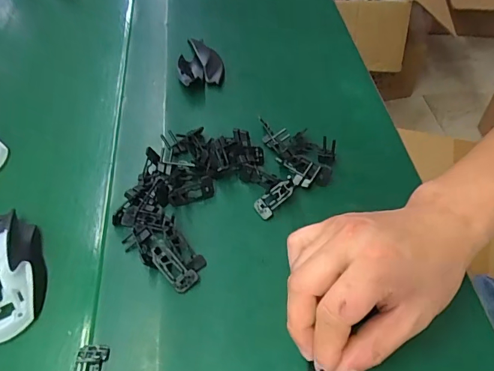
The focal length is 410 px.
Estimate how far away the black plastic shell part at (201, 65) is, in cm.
50.5
